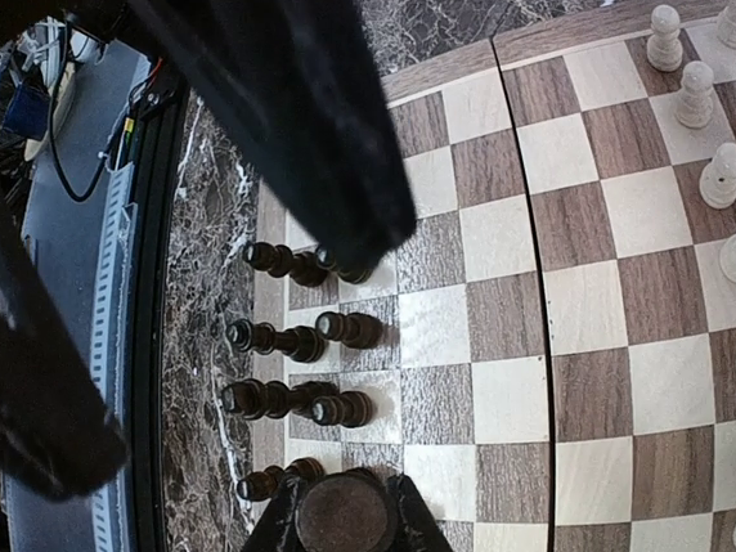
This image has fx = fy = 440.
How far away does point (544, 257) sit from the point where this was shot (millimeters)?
153 mm
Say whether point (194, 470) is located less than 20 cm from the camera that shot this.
no
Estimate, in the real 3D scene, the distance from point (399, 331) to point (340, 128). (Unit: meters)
0.151 m
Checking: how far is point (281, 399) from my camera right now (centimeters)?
16.1 cm
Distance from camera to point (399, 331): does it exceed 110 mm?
yes
